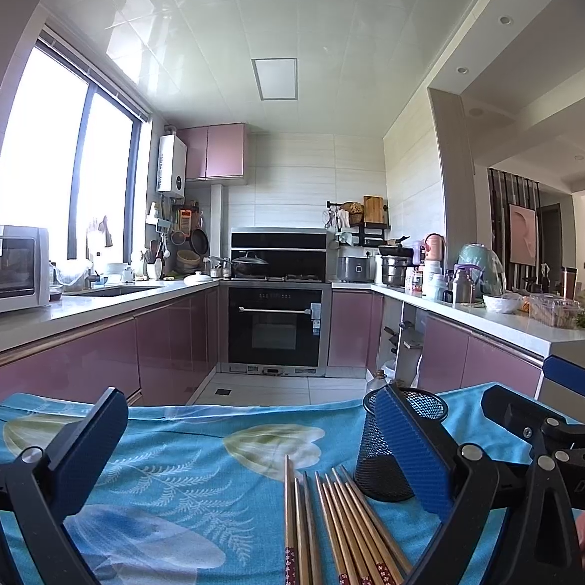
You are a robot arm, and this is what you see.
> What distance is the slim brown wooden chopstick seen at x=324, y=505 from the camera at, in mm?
About 242 millimeters
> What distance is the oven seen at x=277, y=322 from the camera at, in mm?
About 2476 millimeters
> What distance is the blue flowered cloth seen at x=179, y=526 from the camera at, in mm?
About 215 millimeters
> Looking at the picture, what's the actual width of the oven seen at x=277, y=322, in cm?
About 83.4 centimeters
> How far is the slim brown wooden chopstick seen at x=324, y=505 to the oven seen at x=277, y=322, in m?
About 2.239 meters
